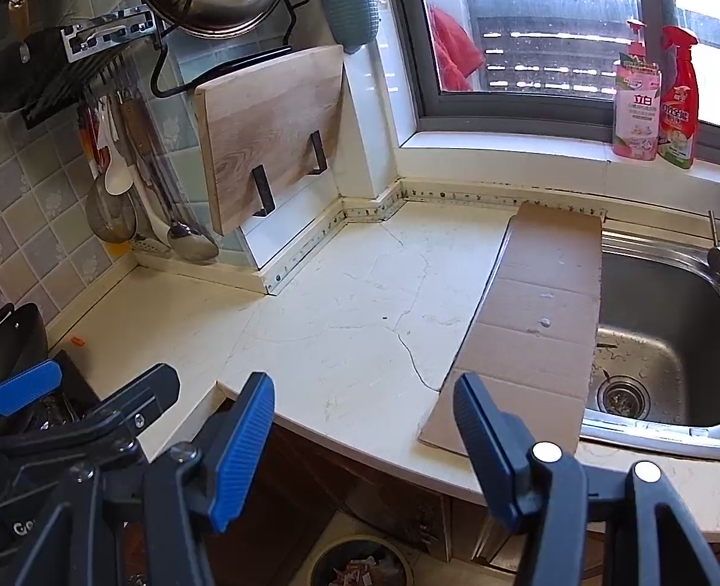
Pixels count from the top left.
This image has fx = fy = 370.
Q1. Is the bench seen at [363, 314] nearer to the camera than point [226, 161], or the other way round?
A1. point [226, 161]

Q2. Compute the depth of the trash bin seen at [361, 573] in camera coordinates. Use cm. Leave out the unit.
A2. 72.8

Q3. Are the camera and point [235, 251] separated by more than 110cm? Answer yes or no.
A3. No

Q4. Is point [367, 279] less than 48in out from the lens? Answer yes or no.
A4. Yes

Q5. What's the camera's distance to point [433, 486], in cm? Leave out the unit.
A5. 34.1

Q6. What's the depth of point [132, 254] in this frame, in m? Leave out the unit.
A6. 0.834

